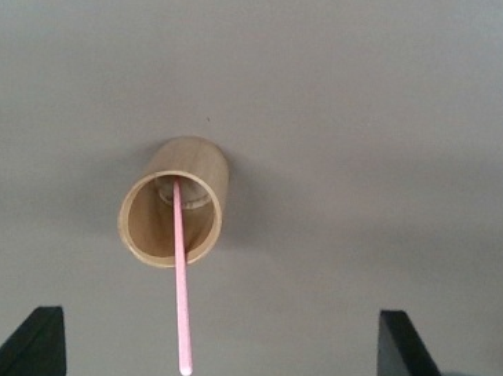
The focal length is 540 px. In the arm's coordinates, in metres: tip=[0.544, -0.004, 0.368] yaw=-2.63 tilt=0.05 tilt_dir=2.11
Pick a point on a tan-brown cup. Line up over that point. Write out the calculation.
Tan-brown cup: pixel (193, 160)
Where the gripper would land: (246, 125)
Gap right in the picture ≈ -0.045 m
Gap up in the picture ≈ -0.016 m
Picture right, in the arm's axes = (cos(yaw), sin(yaw)) = (cos(-2.63), sin(-2.63)) = (-0.872, -0.490)
Picture up, in the arm's axes = (-sin(yaw), cos(yaw)) = (0.490, -0.872)
Move = gap right × picture right + gap up × picture up = -0.045 × (-0.872, -0.490) + (-0.016) × (0.490, -0.872) = (0.031, 0.036) m
Target = tip + move = (0.544, -0.004) + (0.031, 0.036) = (0.575, 0.032) m
Distance to move = √(0.031² + 0.036²) = 0.048 m
Lined up already (within 0.02 m)? 0.048 ≥ 0.02, so no
